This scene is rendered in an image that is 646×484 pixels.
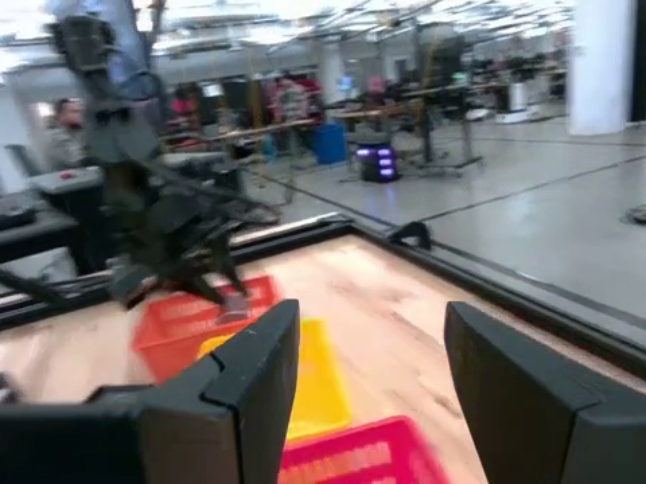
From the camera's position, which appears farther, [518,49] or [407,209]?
[518,49]

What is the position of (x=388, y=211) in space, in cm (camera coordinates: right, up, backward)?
(52.9, 24.4, -352.9)

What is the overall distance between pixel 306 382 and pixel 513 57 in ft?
17.890

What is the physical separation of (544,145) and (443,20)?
179.4cm

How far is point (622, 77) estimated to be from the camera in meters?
4.247

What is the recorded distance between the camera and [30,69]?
3.910 metres

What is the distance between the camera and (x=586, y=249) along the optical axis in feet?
8.147

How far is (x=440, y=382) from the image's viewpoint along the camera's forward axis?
38.5 cm

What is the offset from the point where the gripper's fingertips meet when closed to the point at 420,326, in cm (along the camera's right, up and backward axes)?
(9.5, -7.4, -37.4)

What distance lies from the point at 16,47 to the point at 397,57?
12.019 ft

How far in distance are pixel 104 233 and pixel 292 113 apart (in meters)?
3.890

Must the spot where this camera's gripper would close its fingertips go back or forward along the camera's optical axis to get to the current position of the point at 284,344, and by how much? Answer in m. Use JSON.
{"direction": "back", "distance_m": 0.023}

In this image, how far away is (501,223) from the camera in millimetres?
3063

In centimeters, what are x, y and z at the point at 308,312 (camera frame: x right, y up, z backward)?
(-1.8, -8.9, -55.3)

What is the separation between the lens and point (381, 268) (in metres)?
0.655

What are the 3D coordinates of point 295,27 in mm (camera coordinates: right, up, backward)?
(-289, 2268, -4624)

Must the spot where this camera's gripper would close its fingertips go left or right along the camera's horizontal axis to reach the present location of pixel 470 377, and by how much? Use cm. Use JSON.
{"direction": "right", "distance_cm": 1.8}

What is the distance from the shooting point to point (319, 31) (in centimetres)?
466.6

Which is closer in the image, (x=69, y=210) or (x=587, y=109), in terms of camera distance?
(x=69, y=210)

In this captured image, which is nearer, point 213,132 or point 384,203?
point 384,203

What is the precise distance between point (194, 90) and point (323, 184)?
1632mm

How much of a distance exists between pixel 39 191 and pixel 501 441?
1.437 metres

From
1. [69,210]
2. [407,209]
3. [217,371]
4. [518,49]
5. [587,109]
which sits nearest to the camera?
[217,371]

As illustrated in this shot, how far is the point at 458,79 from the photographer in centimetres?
446.0

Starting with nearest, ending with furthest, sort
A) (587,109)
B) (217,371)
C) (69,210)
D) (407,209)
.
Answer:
(217,371) < (69,210) < (407,209) < (587,109)

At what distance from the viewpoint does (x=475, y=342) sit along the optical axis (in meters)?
0.086

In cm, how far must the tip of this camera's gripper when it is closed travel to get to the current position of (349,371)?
33.1
